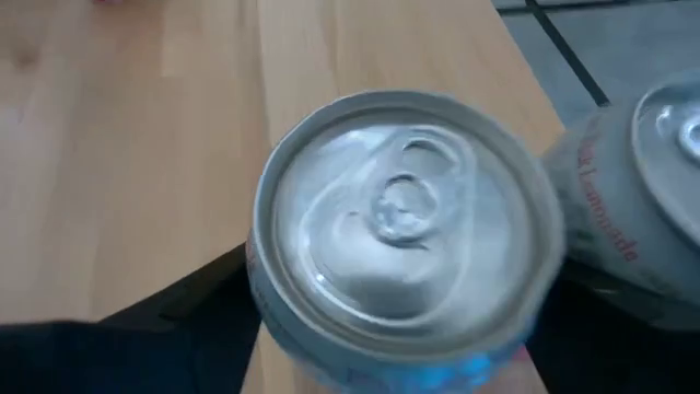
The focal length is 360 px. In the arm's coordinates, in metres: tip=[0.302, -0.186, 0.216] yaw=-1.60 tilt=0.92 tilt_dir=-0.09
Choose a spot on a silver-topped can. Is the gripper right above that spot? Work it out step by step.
Silver-topped can: at (406, 219)
Where the gripper would land: (385, 259)
Error right in the image ≈ 0.000 m
Error up in the image ≈ -0.004 m
Image right, in the arm's axes = (cos(yaw), sin(yaw)) = (cos(-1.60), sin(-1.60)) = (-0.029, -1.000)
Image up, in the arm's axes = (-sin(yaw), cos(yaw)) = (1.000, -0.029)
Move = error right * image right + error up * image up = 0.000 * (-0.029, -1.000) + (-0.004) * (1.000, -0.029) = (-0.004, 0.000) m
Target = tip + move = (0.302, -0.186) + (-0.004, 0.000) = (0.298, -0.186) m
Distance to move = sqrt((-0.004)^2 + 0.000^2) = 0.004 m
Lined up (within 0.02 m)? 0.004 < 0.02, so yes
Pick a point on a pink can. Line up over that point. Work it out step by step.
Pink can: at (644, 164)
Where the gripper would land: (385, 259)
Error right in the image ≈ 0.057 m
Error up in the image ≈ 0.010 m
Image right, in the arm's axes = (cos(yaw), sin(yaw)) = (cos(-1.60), sin(-1.60)) = (-0.029, -1.000)
Image up, in the arm's axes = (-sin(yaw), cos(yaw)) = (1.000, -0.029)
Move = error right * image right + error up * image up = 0.057 * (-0.029, -1.000) + 0.010 * (1.000, -0.029) = (0.008, -0.057) m
Target = tip + move = (0.302, -0.186) + (0.008, -0.057) = (0.310, -0.243) m
Distance to move = sqrt(0.008^2 + (-0.057)^2) = 0.058 m
Lined up already (within 0.02 m)? 0.058 >= 0.02, so no
